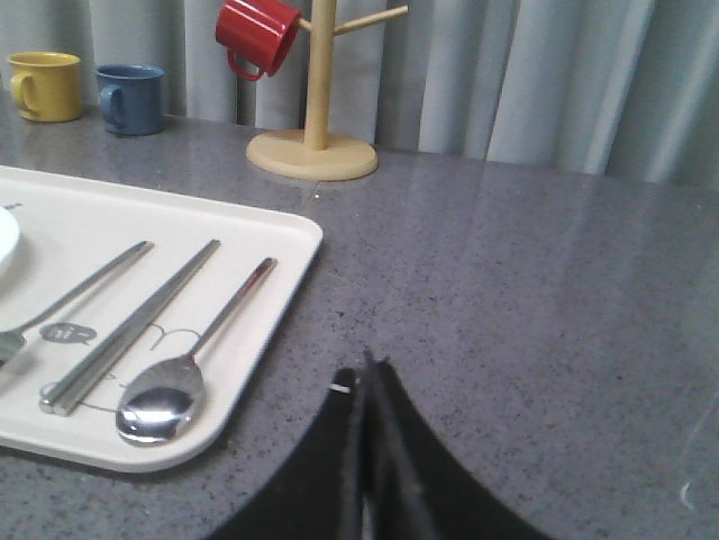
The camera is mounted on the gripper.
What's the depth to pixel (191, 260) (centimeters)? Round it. 40 cm
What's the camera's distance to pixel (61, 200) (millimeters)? 468 mm
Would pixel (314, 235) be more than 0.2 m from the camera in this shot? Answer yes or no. yes
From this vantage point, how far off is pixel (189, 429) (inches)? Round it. 11 in
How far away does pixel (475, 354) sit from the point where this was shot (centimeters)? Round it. 34 cm
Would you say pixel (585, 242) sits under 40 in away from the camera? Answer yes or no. yes
